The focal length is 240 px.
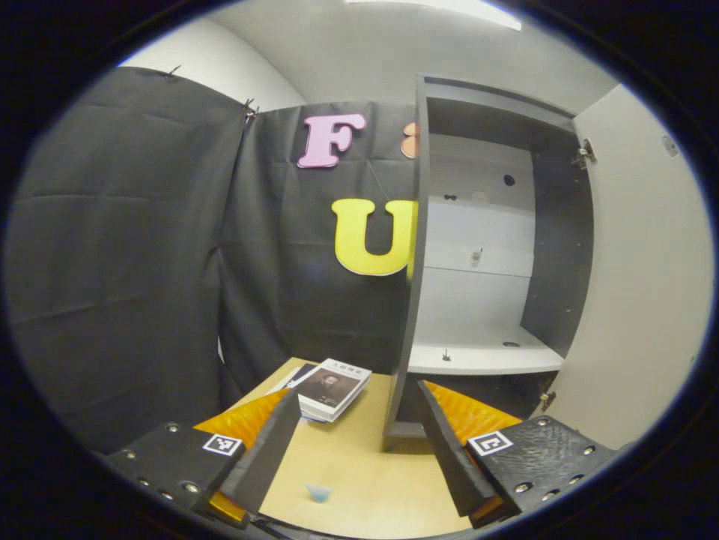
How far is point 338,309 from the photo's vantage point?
0.942 meters

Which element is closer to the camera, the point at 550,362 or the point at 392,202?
the point at 550,362

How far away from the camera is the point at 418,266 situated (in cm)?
37.2

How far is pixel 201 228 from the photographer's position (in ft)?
2.789

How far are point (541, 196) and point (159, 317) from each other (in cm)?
140.4

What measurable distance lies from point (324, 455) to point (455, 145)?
1.109 metres

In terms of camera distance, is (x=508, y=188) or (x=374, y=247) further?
(x=374, y=247)

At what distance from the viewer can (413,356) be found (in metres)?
0.448

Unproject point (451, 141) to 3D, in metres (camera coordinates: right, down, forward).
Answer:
(0.297, -0.471, 0.627)

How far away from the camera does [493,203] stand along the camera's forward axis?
24.63 inches

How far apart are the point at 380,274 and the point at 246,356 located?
2.556 ft

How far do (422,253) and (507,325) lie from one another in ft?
1.656

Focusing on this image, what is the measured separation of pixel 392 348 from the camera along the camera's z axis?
91.9 cm

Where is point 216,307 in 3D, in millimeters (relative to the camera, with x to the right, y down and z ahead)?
(-634, 187, 910)

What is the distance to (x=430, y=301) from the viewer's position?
2.268ft

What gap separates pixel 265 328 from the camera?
988mm

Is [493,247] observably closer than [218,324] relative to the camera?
Yes
